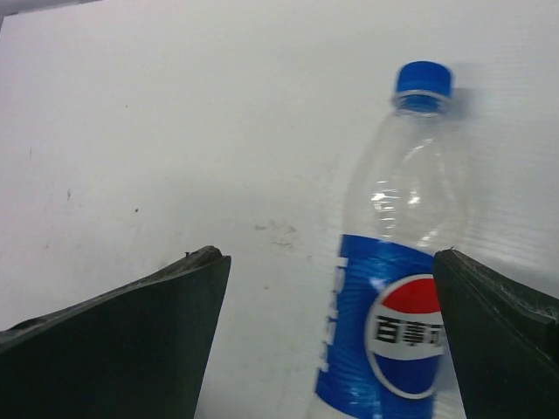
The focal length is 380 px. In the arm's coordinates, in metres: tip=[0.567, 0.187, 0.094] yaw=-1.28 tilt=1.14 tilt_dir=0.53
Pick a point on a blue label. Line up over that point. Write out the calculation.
Blue label: pixel (384, 338)
Where the gripper would land: (359, 260)
Offset right in the picture ~ 0.012 m
Offset up in the picture ~ -0.034 m
Picture right, in the arm's axes = (cos(yaw), sin(yaw)) = (cos(-1.28), sin(-1.28)) = (0.287, -0.958)
Picture up, in the arm's axes = (-sin(yaw), cos(yaw)) = (0.958, 0.287)
Move = offset right * picture right + offset up * picture up = 0.012 * (0.287, -0.958) + (-0.034) * (0.958, 0.287) = (-0.029, -0.021) m
New position = tip + move = (0.567, 0.187) + (-0.029, -0.021) = (0.538, 0.166) m
Distance to move = sqrt((-0.029)**2 + (-0.021)**2) = 0.036 m
Lined up before the move (within 0.02 m)? 0.036 >= 0.02, so no
